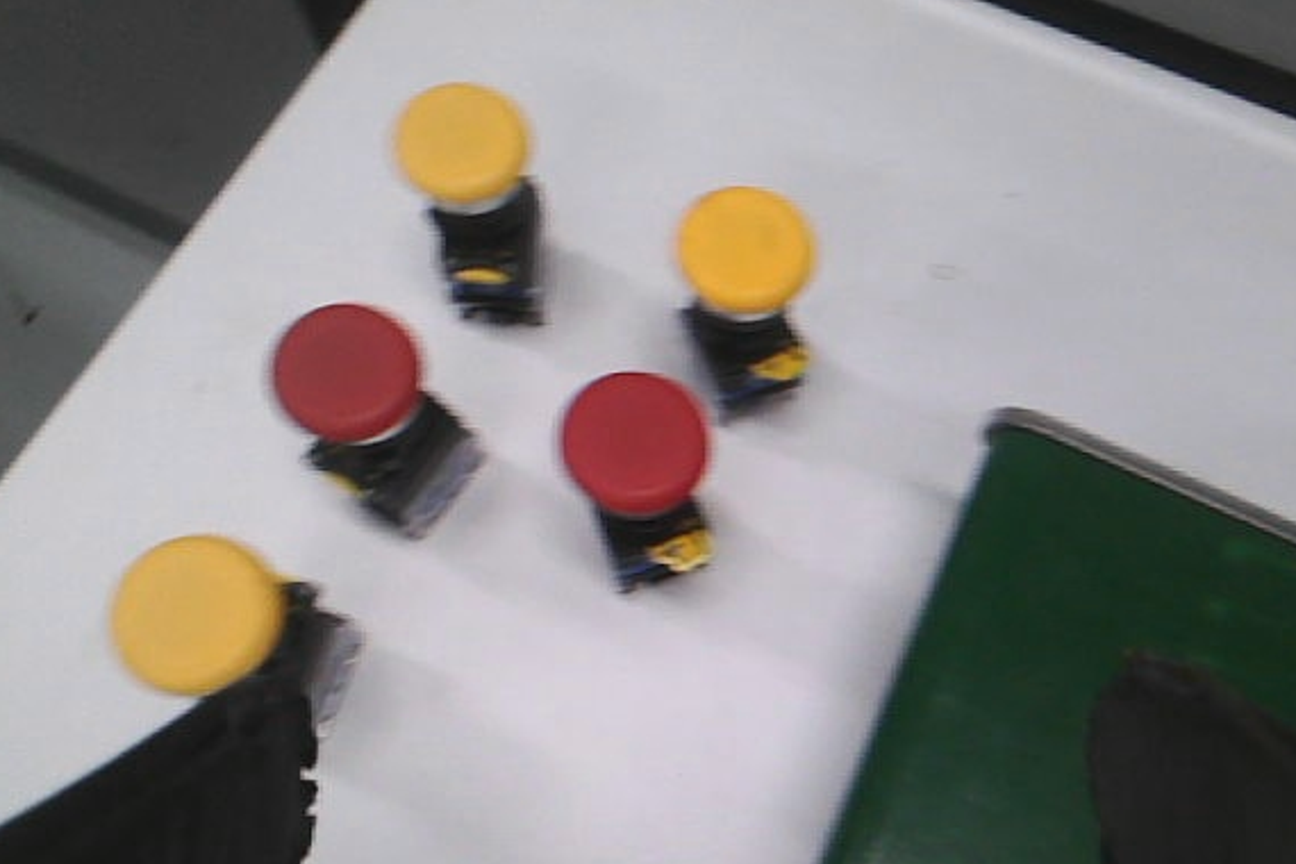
Q: Compared with panning left, does panning the camera right carry more or less chance of the yellow button at (196, 617) blocking the middle of the view?
A. more B. less
A: B. less
Q: To shove the red button at (349, 364) toward the middle of the image, which side of it do you press on, right or left?
A. right B. left
A: B. left
